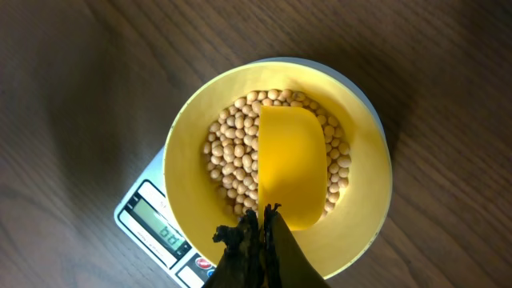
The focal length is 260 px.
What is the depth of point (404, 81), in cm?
19.3
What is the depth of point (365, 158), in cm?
14.2
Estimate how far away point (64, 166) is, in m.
0.250
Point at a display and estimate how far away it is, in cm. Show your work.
Pixel: (150, 216)
Edge pixels: (137, 204), (179, 245)
Size in the image = sqrt((179 - 137)^2 + (245 - 204)^2) = 59 px
Physical size: about 5.1 cm
Depth = focal length * physical size / size in the image = 260 * 5.1 / 59 = 22.5 cm
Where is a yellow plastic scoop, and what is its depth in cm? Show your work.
Pixel: (292, 159)
Edge pixels: (292, 107), (292, 230)
Size in the image = 230 - 107 = 123 px
Physical size: about 5.8 cm
Depth = focal length * physical size / size in the image = 260 * 5.8 / 123 = 12.3 cm
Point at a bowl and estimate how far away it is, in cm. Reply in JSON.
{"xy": [338, 238], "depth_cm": 14.4}
